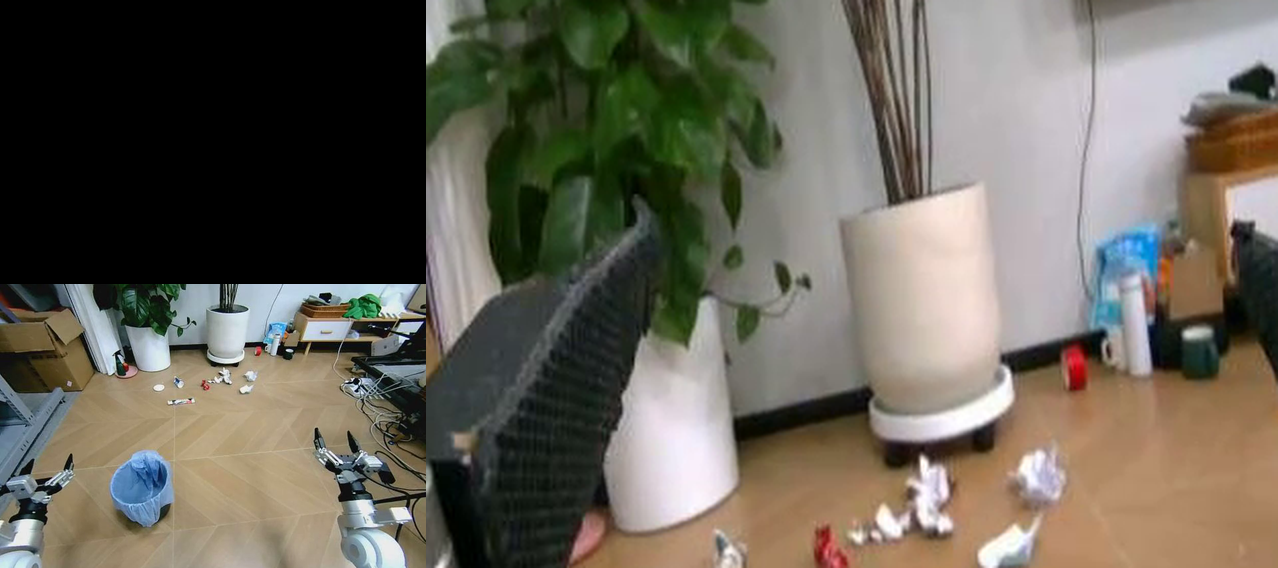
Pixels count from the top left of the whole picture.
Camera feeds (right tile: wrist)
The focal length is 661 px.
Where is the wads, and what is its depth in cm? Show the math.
Location: (1013, 548)
Endpoints: (978, 566), (1037, 537)
Apparent span = √((1037 − 978)² + (566 − 537)²) = 66 px
Physical span ≈ 11.4 cm
Distance from the camera = focal length × physical span ÷ apparent span = 661 × 11.4 ÷ 66 = 114.2 cm
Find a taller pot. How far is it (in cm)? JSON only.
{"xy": [927, 309], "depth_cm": 158.9}
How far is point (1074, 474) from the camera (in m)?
1.428
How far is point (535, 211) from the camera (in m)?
1.599
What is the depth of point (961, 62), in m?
2.082
